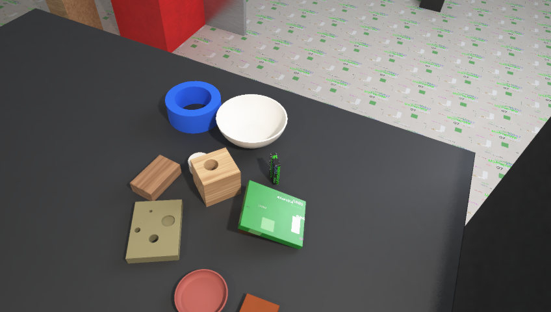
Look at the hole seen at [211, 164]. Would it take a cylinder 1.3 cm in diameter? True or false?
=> true
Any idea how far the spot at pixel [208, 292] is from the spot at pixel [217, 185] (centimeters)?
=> 17.2
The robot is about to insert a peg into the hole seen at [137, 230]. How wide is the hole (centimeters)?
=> 0.9
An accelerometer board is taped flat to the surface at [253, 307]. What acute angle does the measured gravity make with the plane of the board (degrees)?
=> 90
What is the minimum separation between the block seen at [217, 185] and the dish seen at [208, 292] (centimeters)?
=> 12.4
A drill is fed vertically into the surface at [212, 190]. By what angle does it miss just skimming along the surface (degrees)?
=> 0
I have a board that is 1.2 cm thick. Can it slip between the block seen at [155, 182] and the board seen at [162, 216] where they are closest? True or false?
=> false
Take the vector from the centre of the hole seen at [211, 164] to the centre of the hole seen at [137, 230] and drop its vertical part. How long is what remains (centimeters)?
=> 15.3
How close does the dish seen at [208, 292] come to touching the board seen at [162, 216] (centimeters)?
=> 3.6
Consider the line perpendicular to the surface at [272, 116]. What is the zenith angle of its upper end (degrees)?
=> 53
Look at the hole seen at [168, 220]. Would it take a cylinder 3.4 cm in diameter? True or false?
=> false
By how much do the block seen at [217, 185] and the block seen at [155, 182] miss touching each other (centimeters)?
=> 3.2
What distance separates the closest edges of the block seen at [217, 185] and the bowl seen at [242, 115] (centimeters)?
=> 3.5
